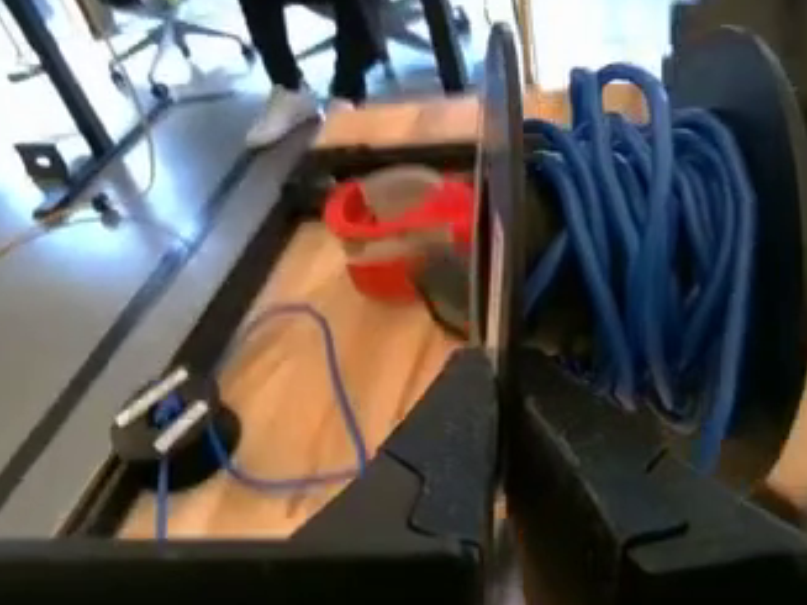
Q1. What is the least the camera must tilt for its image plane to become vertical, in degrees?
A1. 40°

